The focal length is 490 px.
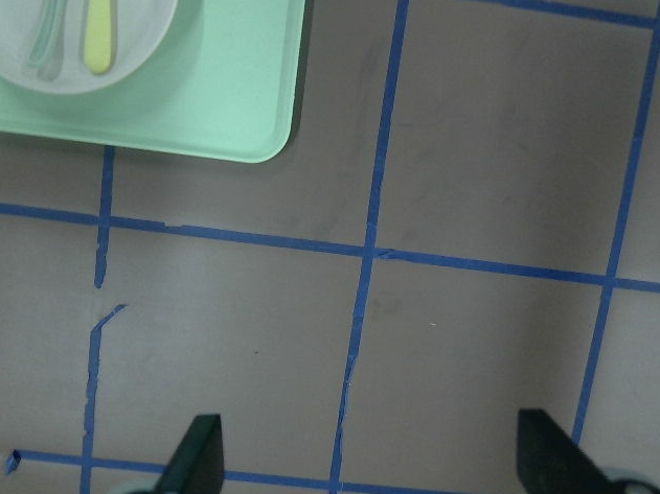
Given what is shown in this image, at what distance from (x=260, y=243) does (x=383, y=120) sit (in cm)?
15.9

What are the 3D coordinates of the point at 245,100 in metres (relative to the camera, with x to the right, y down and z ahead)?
(-0.075, -0.130, 0.430)

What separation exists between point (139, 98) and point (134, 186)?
0.253 feet

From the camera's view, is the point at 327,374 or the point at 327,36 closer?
the point at 327,36

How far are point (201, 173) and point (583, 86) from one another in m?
0.357

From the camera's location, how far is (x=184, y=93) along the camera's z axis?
1.402 feet

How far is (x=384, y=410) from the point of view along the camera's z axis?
18.88 inches

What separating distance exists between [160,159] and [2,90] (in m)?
0.146

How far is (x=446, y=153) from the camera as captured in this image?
17.57 inches

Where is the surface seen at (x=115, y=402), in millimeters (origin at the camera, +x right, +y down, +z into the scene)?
(-207, 150, 467)

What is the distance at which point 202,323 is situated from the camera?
45.9 cm

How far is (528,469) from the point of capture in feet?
0.451

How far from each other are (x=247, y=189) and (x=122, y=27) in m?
0.173

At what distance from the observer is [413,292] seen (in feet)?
1.522

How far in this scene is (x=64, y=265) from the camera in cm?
44.6

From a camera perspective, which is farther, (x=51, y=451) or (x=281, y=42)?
(x=51, y=451)

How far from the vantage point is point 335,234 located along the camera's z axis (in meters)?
0.453

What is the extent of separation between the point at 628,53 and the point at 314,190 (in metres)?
0.311

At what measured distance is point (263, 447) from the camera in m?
0.480

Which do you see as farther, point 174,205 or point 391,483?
point 391,483

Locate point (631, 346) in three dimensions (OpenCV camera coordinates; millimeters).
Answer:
(300, 99, 481)
